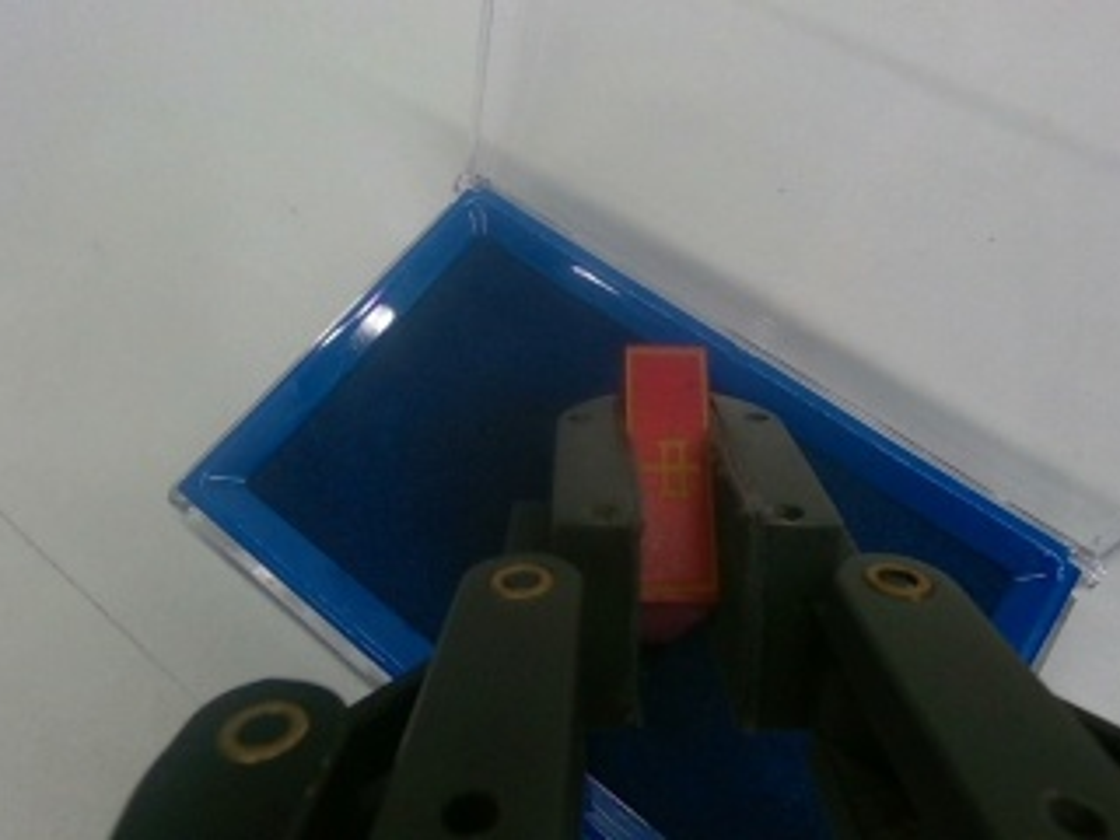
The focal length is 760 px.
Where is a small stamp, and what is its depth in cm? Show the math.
Position in the image: (666, 467)
Edges: (662, 347), (682, 626)
Size in the image = √((682 − 662)² + (626 − 347)²) = 280 px
Actual size ≈ 3.7 cm
Depth = focal length × actual size ÷ size in the image = 760 × 3.7 ÷ 280 = 10.0 cm
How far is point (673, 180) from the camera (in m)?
0.176
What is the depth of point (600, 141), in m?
0.181
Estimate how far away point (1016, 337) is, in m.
0.158
